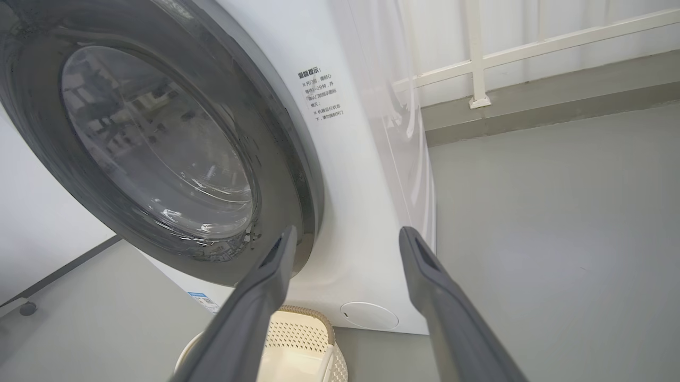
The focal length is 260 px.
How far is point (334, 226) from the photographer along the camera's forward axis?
334 millimetres

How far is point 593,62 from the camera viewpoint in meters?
0.857

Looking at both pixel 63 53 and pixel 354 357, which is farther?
pixel 354 357

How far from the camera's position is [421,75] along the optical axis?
914 millimetres

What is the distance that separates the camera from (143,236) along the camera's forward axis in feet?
1.468

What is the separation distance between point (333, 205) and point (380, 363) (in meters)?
0.339

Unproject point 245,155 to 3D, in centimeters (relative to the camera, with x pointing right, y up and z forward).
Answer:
(-9.8, 3.6, 26.6)

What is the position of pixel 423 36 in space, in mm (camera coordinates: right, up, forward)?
(283, 531, 889)

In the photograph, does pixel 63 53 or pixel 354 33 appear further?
pixel 63 53

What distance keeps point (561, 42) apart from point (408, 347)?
98.6 centimetres

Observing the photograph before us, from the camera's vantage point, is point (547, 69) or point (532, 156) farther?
point (547, 69)

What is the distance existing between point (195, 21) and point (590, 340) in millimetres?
630

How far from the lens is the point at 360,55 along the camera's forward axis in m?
0.240

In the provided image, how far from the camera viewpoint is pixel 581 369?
353mm

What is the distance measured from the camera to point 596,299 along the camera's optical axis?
16.34 inches

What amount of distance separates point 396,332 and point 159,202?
47.9 centimetres

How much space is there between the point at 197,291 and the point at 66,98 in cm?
45.1

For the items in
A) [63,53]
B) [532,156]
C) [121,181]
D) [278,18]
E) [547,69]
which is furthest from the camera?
[547,69]

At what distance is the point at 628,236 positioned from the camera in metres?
0.475

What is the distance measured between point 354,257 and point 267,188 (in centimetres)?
15.8

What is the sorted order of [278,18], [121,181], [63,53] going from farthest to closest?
[121,181], [63,53], [278,18]

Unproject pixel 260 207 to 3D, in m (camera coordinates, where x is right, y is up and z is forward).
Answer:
(-0.093, -0.019, 0.304)

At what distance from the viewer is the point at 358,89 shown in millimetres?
227
